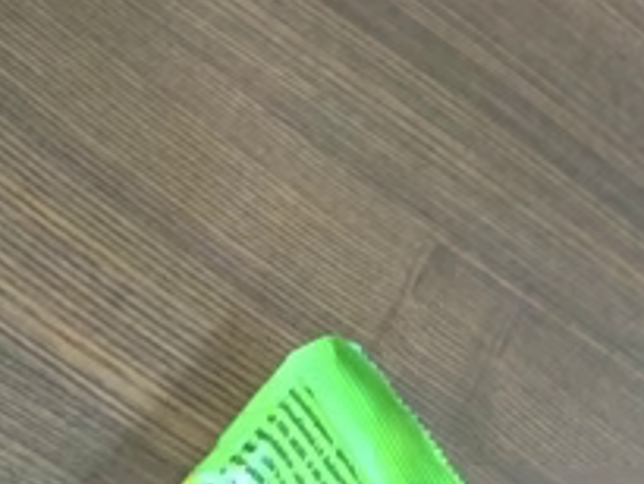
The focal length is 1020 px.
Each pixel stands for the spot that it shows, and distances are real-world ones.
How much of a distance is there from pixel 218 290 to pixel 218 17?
0.266ft

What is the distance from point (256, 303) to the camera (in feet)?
0.971

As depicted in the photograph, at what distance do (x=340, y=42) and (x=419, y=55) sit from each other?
0.028 metres

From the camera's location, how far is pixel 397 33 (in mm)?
335

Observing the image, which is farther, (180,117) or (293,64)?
(293,64)

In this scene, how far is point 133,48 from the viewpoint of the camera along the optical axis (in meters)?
0.287

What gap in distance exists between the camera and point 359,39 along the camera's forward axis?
32.8cm

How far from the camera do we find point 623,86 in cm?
38.1

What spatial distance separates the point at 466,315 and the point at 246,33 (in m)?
0.110

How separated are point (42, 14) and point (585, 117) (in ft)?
0.620

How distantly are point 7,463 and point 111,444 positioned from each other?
0.094ft

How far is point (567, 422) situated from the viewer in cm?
34.7

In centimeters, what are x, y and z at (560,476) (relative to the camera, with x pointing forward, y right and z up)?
(34.3, 7.1, -7.2)

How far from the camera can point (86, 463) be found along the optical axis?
0.263m

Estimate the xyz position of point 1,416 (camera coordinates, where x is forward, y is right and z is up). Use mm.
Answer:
(253, -82, -45)

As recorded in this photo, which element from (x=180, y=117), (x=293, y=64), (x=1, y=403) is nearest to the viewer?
(x=1, y=403)

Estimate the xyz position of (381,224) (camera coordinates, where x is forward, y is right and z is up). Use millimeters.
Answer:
(322, 16, 5)

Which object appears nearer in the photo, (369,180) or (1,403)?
(1,403)

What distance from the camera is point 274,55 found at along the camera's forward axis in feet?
1.020

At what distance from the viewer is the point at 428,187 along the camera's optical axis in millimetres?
333

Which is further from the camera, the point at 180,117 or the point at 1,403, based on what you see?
the point at 180,117

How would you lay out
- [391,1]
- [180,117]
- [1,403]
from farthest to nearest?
[391,1], [180,117], [1,403]
